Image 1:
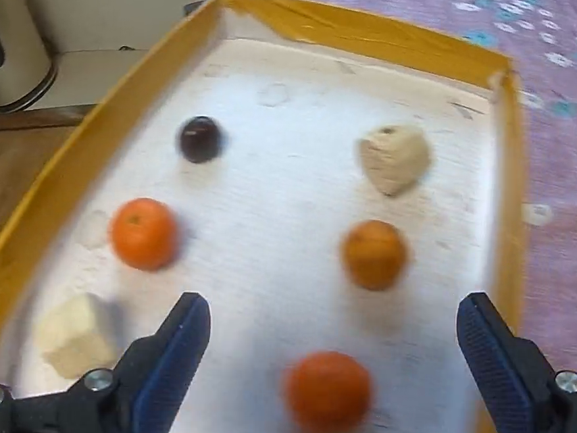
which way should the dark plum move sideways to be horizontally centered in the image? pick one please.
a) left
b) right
b) right

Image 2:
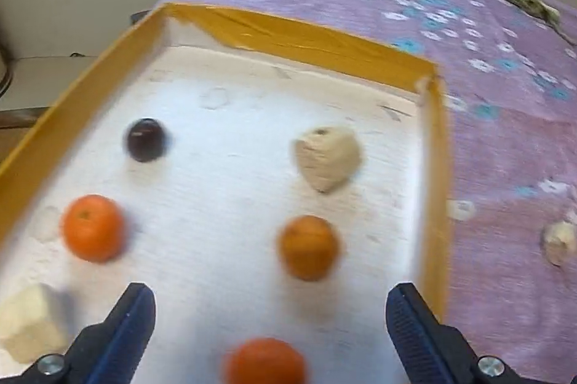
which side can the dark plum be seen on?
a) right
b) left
b) left

